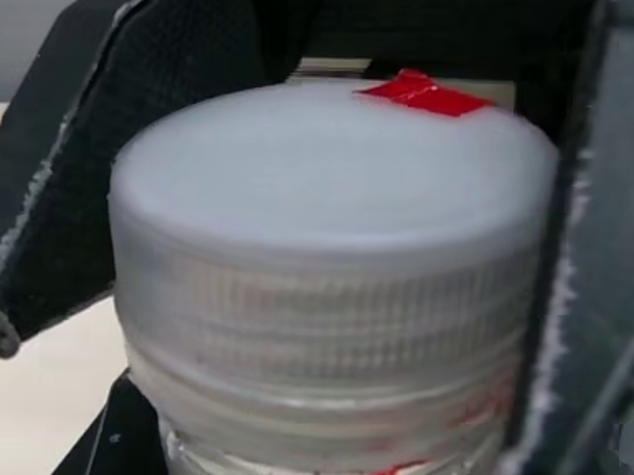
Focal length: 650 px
> What's the spatial distance between the surface at [70, 164] and the surface at [335, 45]?
A: 2.2 inches B: 1.3 inches
A
> What's the spatial distance between the surface at [476, 398] and the surface at [55, 216]?
A: 1.6 inches B: 0.7 inches
A
> What's the spatial distance between the surface at [405, 56] and the surface at [456, 103]?
A: 0.7 inches B: 1.4 inches C: 4.6 inches D: 2.5 inches
B
> In this picture, how far from the camera is the surface at [326, 42]?
A: 4.1 inches B: 2.5 inches C: 6.7 inches D: 11.1 inches
A
> How far is the surface at [335, 45] beyond the surface at [456, 103] as seen from the camera?
A: 0.5 inches B: 1.3 inches C: 2.2 inches D: 0.8 inches
B
> What's the distance to the surface at [55, 216] from the camera position?
A: 2.3 inches B: 5.1 inches
A
